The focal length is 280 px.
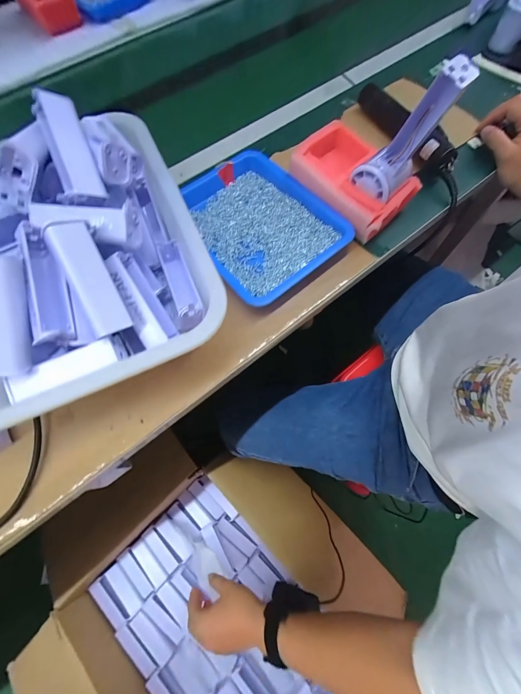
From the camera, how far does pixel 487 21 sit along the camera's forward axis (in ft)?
1.807

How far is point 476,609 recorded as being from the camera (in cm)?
21.0

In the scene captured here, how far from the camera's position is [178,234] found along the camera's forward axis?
0.310 metres

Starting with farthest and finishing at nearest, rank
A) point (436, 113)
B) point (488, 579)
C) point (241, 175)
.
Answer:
point (241, 175), point (436, 113), point (488, 579)

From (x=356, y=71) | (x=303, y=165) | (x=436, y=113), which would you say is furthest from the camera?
(x=356, y=71)

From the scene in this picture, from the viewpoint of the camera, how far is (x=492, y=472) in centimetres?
20.2

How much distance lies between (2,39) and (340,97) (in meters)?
0.676

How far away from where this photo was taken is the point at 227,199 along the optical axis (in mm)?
408

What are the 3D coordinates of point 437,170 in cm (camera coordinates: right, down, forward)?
(25.2, -25.2, 40.0)

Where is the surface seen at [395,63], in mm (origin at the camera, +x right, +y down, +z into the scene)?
(247, -516, 511)

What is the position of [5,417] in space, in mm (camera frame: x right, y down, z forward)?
(-207, 57, 228)

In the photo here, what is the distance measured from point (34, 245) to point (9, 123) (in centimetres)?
46.7

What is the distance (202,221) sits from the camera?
397mm

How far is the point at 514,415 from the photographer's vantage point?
0.196 metres

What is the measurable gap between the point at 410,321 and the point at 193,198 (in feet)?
1.480

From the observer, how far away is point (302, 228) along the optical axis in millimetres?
383

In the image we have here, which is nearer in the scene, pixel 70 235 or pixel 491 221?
pixel 70 235

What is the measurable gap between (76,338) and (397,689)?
1.459 ft

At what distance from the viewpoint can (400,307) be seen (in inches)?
22.66

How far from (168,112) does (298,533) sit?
0.881m

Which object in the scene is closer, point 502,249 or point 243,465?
point 243,465

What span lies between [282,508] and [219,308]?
0.489 m

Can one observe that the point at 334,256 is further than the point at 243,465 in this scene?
No
